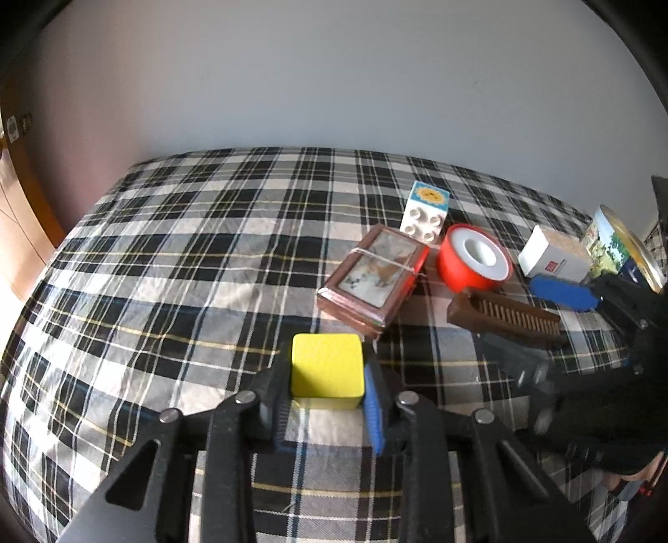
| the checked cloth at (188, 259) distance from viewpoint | 7 in |
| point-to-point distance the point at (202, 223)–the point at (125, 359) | 5 in |
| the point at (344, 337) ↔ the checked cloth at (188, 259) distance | 5 in |
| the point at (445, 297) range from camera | 6 in |
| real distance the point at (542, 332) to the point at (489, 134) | 12 in |
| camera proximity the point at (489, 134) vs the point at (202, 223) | the point at (202, 223) |
